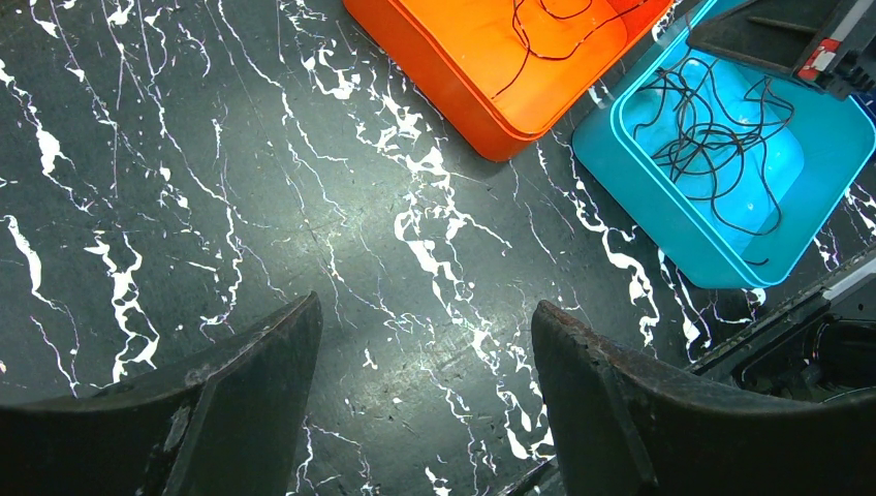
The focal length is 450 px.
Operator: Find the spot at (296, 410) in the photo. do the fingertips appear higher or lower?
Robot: Higher
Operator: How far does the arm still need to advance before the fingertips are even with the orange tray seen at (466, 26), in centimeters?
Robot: 27.6 centimeters
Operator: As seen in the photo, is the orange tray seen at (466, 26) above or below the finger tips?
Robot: Above
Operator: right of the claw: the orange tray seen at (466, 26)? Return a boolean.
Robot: True
